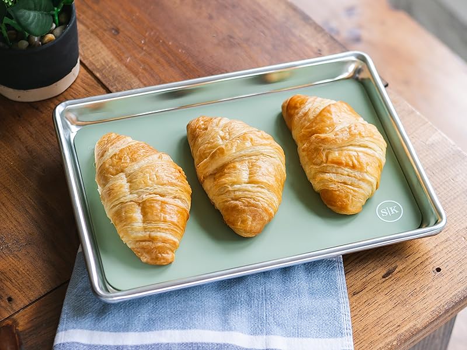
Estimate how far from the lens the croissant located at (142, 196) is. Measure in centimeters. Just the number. 79.7
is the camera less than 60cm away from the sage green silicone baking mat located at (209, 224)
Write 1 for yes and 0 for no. 0
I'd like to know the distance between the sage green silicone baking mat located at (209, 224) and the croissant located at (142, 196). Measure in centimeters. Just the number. 6.7
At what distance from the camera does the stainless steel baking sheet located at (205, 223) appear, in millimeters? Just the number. 816
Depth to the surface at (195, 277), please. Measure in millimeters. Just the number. 770
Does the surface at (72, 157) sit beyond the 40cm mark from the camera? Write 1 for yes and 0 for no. 1
